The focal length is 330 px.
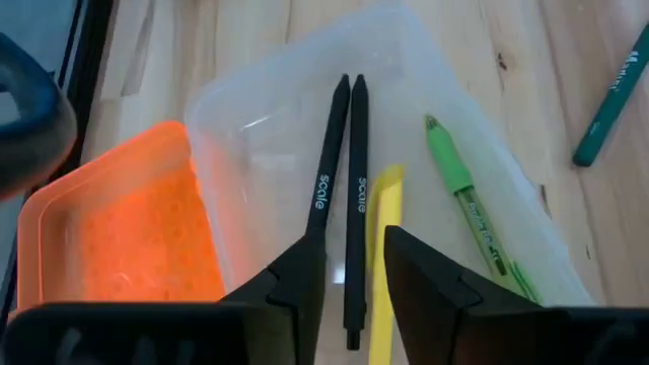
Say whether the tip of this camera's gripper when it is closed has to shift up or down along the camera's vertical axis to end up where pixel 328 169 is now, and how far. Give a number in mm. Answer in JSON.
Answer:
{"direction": "up", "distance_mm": 28}

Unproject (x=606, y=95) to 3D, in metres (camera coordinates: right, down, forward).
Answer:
(0.133, -0.043, 0.155)

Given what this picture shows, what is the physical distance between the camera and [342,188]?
18.0 cm

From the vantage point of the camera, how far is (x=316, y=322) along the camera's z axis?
0.084 m

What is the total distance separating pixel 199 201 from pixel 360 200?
10.3 cm

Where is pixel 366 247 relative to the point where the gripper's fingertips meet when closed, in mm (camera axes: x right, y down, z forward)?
(10, 12, 54)

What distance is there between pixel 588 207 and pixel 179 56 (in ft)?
0.899

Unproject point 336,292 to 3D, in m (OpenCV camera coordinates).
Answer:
(0.005, 0.054, 0.167)

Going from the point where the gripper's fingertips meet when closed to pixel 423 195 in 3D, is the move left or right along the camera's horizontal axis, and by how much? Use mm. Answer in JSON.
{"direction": "right", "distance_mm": 39}

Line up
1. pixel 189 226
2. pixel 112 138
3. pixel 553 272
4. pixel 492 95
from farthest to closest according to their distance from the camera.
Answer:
pixel 112 138 > pixel 189 226 > pixel 492 95 > pixel 553 272

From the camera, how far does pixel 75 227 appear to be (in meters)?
0.223

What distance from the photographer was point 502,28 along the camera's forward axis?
0.591ft

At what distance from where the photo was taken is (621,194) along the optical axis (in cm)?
14.5

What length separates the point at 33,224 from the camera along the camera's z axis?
21.0 centimetres

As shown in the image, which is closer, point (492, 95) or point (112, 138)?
point (492, 95)

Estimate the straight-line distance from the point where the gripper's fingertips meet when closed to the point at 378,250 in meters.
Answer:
0.052

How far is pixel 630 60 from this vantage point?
0.511 ft

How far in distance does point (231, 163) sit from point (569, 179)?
0.180 meters

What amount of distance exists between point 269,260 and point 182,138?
0.089 meters

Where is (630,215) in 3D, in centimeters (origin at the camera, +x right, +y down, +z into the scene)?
(13.3, 1.3, 14.2)

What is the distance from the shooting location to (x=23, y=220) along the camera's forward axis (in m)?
0.208

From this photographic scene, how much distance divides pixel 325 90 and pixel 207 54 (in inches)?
4.09

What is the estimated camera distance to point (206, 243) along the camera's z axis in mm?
195

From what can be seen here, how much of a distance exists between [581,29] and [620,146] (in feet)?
0.213

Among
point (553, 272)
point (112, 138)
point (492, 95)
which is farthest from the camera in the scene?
point (112, 138)

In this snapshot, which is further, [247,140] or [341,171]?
[247,140]

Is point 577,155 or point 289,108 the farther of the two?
point 289,108
